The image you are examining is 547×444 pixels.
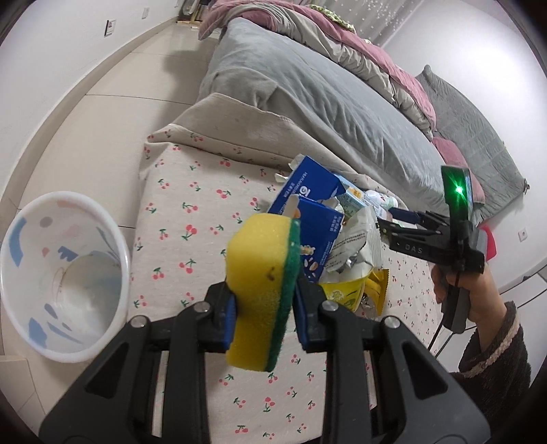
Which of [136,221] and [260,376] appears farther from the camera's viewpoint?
[136,221]

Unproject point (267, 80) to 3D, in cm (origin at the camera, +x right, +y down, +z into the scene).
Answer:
(0.3, -16.0, 21.2)

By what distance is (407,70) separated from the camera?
160.9cm

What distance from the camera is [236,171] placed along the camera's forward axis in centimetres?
27.0

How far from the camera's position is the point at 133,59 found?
80.2 centimetres

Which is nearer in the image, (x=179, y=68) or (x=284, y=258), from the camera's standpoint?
(x=284, y=258)

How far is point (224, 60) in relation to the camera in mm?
243

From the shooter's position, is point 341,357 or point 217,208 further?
point 217,208

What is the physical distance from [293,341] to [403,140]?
598 millimetres

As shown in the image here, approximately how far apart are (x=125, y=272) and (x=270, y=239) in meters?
0.16

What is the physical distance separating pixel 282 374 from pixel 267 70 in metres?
0.35

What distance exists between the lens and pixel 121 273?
16.5 cm

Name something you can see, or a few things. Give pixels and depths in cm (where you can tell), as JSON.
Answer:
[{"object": "white bin", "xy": [62, 290]}, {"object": "cherry-print cloth", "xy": [191, 219], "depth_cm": 21.5}]

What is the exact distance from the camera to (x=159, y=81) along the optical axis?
785 millimetres

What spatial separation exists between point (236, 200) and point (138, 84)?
945mm

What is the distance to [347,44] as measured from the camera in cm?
72.9

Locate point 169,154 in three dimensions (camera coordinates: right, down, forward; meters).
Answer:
(-0.118, -0.075, 0.234)

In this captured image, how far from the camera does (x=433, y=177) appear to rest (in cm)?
51.0
